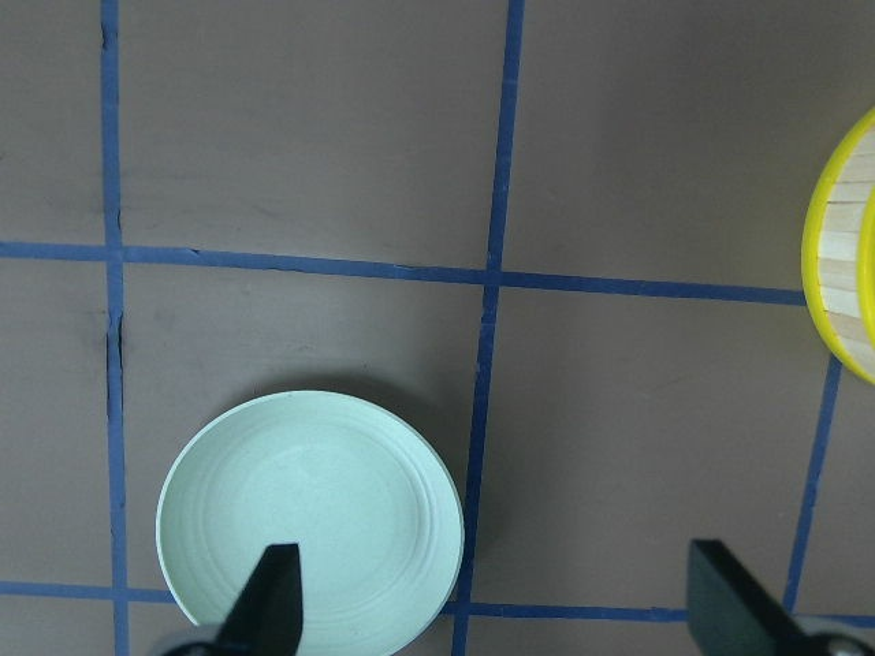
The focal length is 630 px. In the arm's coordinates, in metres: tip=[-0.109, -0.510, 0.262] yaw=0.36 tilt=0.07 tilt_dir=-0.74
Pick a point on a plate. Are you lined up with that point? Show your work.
Plate: at (317, 470)
Going straight down, the gripper lands at: (446, 349)
Error right in the picture ≈ -0.089 m
Error up in the picture ≈ -0.082 m
Picture right, in the arm's axes = (cos(yaw), sin(yaw)) = (cos(0.36), sin(0.36)) = (0.936, 0.352)
Picture up, in the arm's axes = (-sin(yaw), cos(yaw)) = (-0.352, 0.936)
Move = error right × picture right + error up × picture up = -0.089 × (0.936, 0.352) + (-0.082) × (-0.352, 0.936) = (-0.054, -0.108) m
New position = tip + move = (-0.109, -0.510) + (-0.054, -0.108) = (-0.163, -0.618) m
Distance to move = √((-0.054)² + (-0.108)²) = 0.121 m
Lined up (within 0.02 m)? 0.121 ≥ 0.02, so no
